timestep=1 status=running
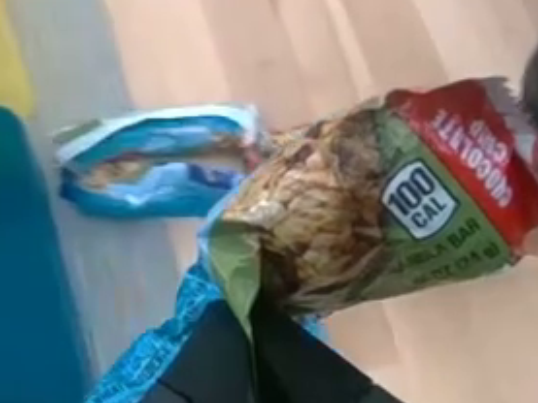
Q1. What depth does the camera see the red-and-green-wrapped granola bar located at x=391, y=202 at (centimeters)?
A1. 10

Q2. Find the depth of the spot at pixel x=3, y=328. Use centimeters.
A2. 36

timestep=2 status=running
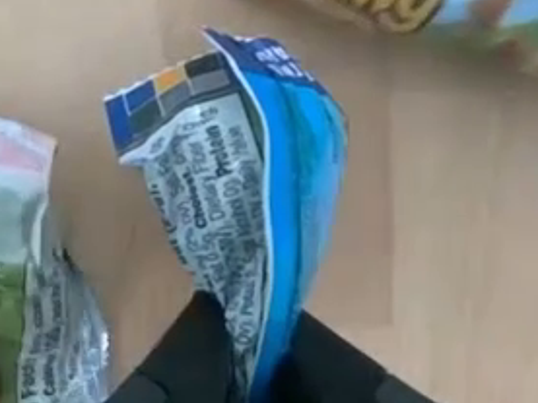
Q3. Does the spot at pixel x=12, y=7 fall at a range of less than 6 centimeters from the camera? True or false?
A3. False

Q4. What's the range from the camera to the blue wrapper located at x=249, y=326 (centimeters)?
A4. 9

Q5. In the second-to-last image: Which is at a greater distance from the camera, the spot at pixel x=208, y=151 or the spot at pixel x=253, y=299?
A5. spot at pixel x=208, y=151

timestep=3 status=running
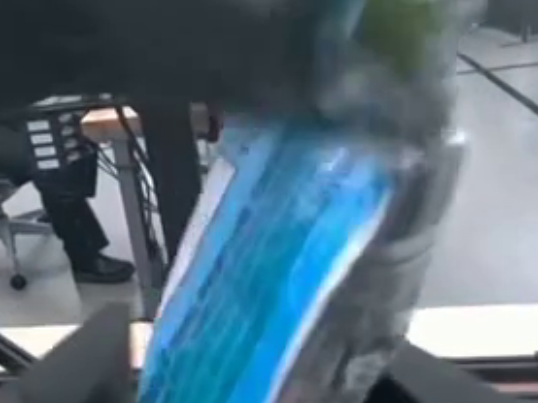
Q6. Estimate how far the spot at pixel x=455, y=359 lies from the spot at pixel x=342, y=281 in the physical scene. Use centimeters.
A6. 64

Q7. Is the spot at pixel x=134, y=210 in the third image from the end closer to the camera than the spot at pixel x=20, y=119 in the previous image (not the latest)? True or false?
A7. False

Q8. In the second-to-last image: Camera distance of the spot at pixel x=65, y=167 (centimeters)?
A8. 13

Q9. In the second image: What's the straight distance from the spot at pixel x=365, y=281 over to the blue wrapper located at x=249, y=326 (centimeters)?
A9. 6

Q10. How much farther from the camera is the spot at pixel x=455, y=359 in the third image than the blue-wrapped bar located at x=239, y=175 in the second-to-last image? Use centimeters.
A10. 58

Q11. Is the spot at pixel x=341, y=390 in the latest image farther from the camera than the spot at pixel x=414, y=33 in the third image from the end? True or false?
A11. False

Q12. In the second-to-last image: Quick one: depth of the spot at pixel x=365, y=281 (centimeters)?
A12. 14

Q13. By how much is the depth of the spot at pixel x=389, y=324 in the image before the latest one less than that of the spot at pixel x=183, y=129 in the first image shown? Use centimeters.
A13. 25

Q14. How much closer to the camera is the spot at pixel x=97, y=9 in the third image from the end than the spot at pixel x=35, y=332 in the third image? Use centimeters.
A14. 33

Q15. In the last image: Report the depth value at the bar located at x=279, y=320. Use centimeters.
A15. 7

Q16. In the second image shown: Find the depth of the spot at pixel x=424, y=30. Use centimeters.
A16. 12

